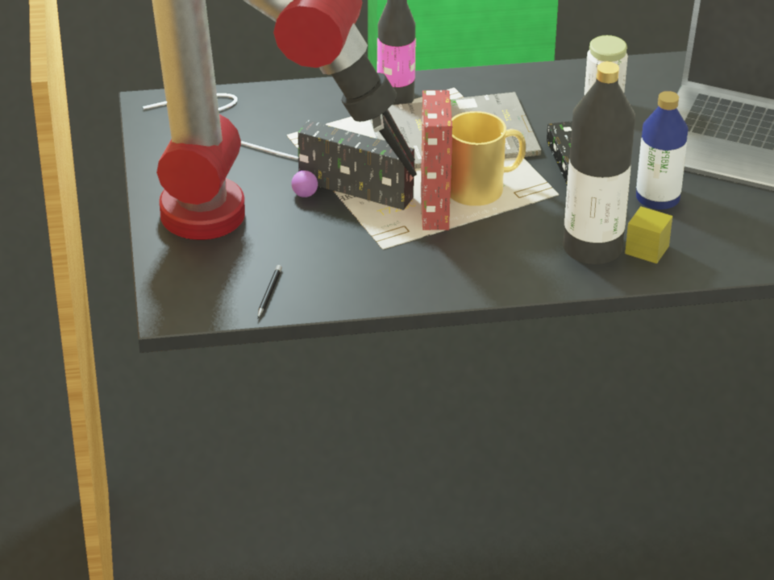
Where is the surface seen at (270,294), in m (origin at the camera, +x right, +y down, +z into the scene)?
(-0.166, 0.006, 2.988)

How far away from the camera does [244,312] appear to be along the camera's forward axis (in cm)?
296.5

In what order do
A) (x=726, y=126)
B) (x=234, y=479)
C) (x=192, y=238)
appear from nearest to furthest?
(x=192, y=238)
(x=726, y=126)
(x=234, y=479)

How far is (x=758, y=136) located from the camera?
3.295 m

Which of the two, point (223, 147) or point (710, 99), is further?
point (710, 99)

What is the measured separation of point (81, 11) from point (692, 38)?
7.696ft

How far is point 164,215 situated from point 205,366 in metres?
1.179

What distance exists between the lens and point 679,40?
5232 mm

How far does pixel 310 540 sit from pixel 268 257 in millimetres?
950

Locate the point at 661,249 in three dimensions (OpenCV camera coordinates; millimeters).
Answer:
(401, -59, 3060)

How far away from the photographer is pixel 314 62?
2851mm

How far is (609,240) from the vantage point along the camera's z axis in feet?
9.961

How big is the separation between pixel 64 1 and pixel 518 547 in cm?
220.7

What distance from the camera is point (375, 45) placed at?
4617mm

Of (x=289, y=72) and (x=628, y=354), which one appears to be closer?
(x=628, y=354)

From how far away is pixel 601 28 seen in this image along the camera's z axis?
5.274m

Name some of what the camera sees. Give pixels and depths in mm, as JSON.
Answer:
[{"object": "bottle", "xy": [662, 155], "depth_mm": 3103}]

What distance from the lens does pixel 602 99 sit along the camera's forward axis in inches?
114.38
